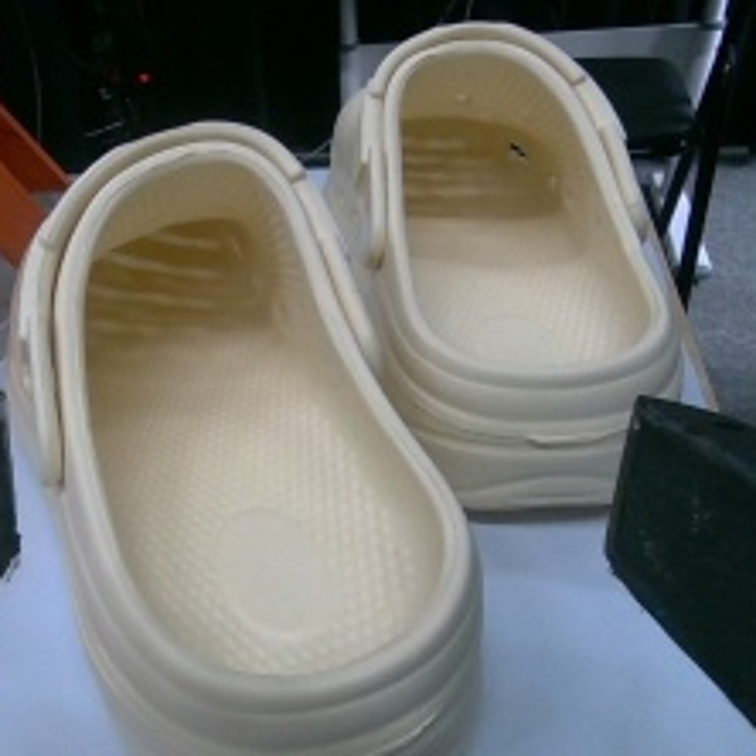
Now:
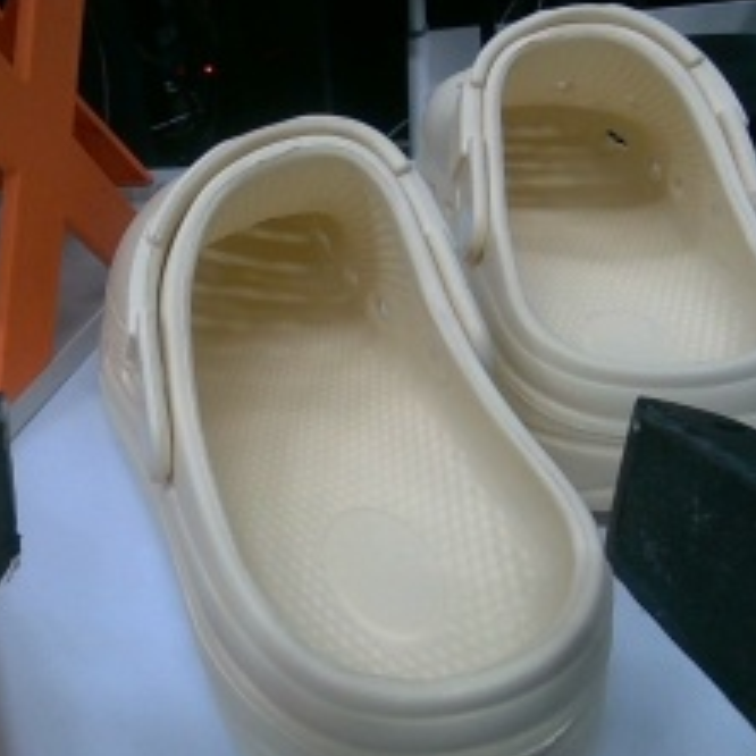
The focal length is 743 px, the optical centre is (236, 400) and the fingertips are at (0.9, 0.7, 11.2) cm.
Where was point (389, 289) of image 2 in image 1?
[289, 294]
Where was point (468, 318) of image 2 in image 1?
[357, 322]
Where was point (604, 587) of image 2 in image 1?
[471, 580]
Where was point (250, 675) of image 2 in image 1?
[129, 678]
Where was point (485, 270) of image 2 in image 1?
[384, 276]
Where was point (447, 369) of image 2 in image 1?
[339, 372]
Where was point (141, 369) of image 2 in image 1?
[31, 373]
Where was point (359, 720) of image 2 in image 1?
[233, 718]
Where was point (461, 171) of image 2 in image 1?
[362, 180]
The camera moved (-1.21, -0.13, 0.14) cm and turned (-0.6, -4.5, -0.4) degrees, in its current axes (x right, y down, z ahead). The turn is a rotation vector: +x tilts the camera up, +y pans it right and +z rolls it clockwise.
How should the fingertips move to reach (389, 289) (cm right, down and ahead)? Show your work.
Same point in image 1: (289, 294)
Lens distortion: small
With the camera's turn undone = (289, 294) rotated by (0.6, 4.5, 0.4) degrees = (349, 286)
Disparity in x = 349 - 389 = -40 px
Pixels from centre = 349 - 236 = 113 px
Depth = (focal length * move right - pixels from centre * move ahead) / disparity = (743 * (-1.21) - 113 * 0.14) / (-40) = (-899.03 - 15.82) / (-40) = -914.85 / (-40) = 22.9 cm
Right of the camera = (x - centre x) * depth / focal length = (389 - 236) * 22.9 / 743 = 4.7 cm
Down from the camera = (y - centre y) * depth / focal length = (289 - 400) * 22.9 / 743 = -3.4 cm
From the fingertips = (right, down, depth) - fingertips = (4.7, -3.4, 22.9) - (0.9, 0.7, 11.2) = (3.8, -4.1, 11.7) cm
Between the fingers? no
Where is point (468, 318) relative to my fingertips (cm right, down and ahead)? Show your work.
Same point in image 1: (357, 322)
Lens distortion: small
With the camera's turn undone = (357, 322) rotated by (0.6, 4.5, 0.4) degrees = (419, 314)
Disparity in x = 419 - 468 = -49 px
Pixels from centre = 419 - 236 = 183 px
Depth = (focal length * move right - pixels from centre * move ahead) / disparity = (743 * (-1.21) - 183 * 0.14) / (-49) = (-899.03 - 25.62) / (-49) = -924.65 / (-49) = 18.9 cm
Right of the camera = (x - centre x) * depth / focal length = (468 - 236) * 18.9 / 743 = 5.9 cm
Down from the camera = (y - centre y) * depth / focal length = (318 - 400) * 18.9 / 743 = -2.1 cm
From the fingertips = (right, down, depth) - fingertips = (5.9, -2.1, 18.9) - (0.9, 0.7, 11.2) = (5.0, -2.8, 7.7) cm
Between the fingers? no
